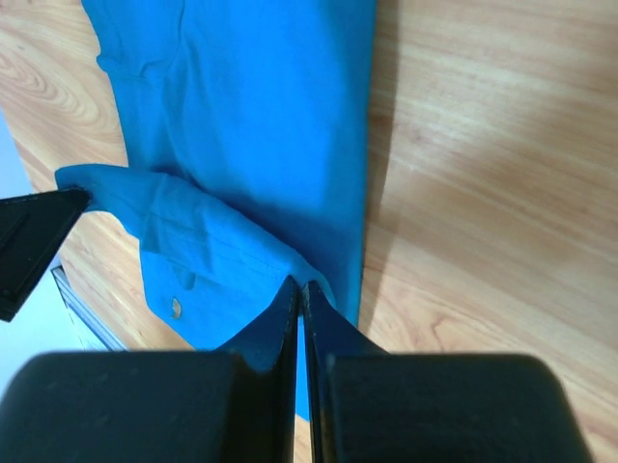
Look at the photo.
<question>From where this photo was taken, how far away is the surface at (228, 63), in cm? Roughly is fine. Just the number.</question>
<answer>14</answer>
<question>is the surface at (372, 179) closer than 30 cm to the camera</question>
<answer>yes</answer>
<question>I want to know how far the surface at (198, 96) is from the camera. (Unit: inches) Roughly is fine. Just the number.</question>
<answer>7</answer>
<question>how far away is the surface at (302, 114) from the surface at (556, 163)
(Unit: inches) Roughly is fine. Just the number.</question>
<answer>3</answer>
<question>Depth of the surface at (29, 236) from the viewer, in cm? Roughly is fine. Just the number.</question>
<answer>22</answer>
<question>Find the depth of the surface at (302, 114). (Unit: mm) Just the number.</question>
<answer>134</answer>
